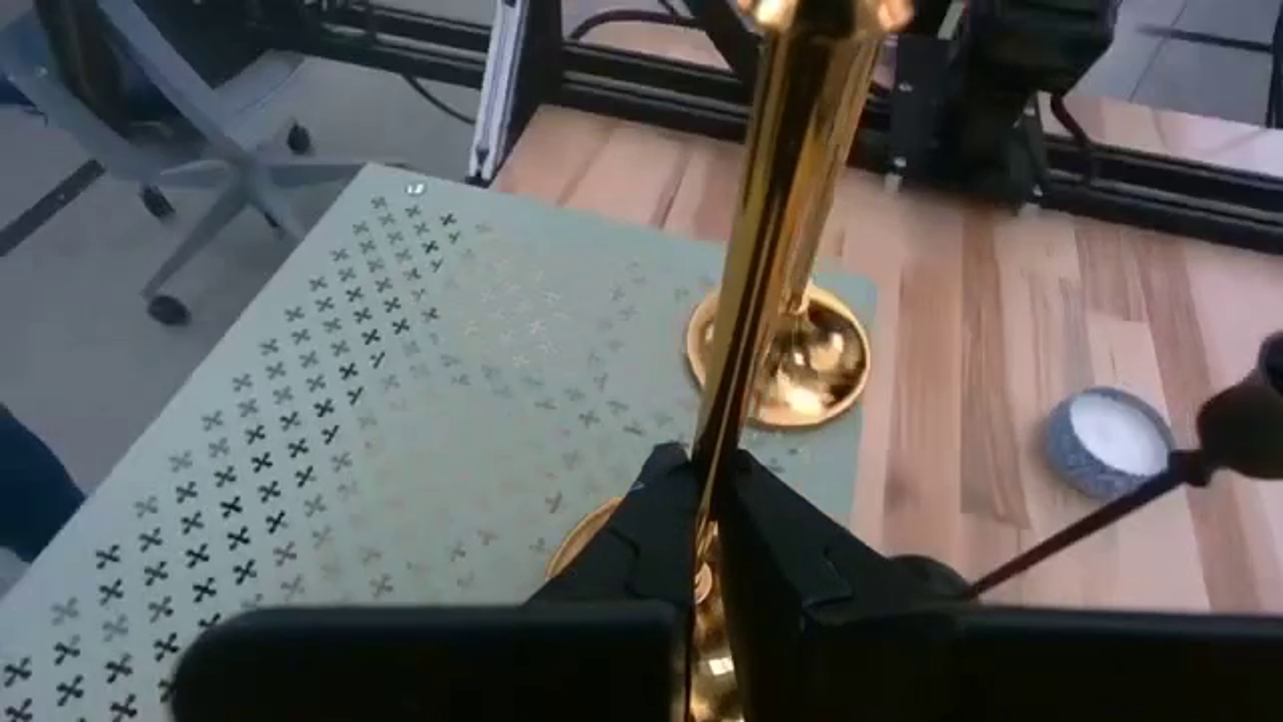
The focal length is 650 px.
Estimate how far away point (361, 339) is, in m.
0.237
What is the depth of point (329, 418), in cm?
21.9
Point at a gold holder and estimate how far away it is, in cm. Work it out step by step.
Pixel: (816, 339)
Opposite edges: (688, 347), (867, 368)
Size in pixels = sqrt((867 - 688)^2 + (368 - 347)^2) = 180 px
Physical size: about 6.4 cm
Distance = focal length * physical size / size in pixels = 650 * 6.4 / 180 = 23.1 cm
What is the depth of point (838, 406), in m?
0.222
